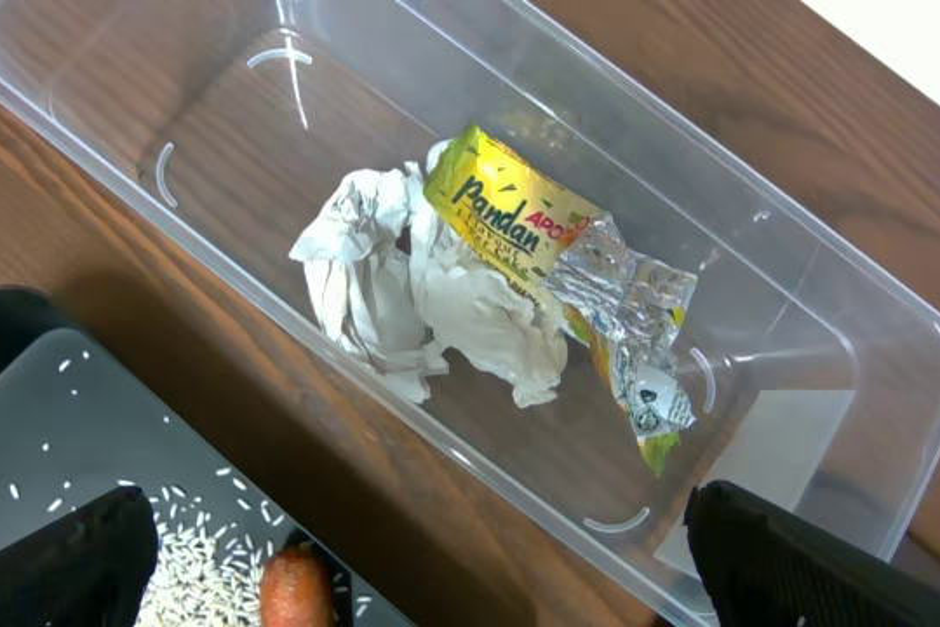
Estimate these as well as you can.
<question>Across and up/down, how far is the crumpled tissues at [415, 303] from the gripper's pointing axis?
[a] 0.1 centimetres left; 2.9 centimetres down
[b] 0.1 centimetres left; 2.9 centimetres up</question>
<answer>a</answer>
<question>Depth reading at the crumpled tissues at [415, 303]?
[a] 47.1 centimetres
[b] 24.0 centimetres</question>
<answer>b</answer>
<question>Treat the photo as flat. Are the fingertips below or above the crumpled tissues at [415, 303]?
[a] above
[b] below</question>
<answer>b</answer>
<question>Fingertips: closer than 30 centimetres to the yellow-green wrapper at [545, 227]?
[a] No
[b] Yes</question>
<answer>b</answer>
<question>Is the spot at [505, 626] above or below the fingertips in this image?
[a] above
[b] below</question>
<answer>b</answer>
